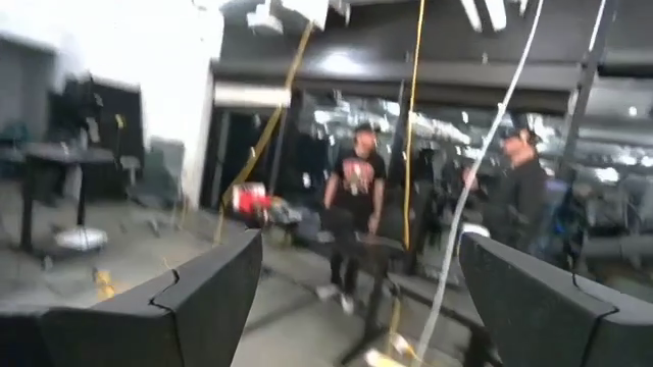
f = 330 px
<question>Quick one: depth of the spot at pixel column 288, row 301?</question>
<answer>8.8 ft.</answer>
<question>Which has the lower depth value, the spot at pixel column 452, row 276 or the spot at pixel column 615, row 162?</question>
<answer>The spot at pixel column 452, row 276.</answer>
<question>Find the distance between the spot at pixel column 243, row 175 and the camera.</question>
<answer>13.6 ft.</answer>
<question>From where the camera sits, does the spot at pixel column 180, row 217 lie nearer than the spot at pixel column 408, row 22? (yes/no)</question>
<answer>No.</answer>
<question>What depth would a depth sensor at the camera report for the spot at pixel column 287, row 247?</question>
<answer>12.7 ft.</answer>
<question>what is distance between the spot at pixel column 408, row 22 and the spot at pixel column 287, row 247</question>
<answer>8.9 ft.</answer>
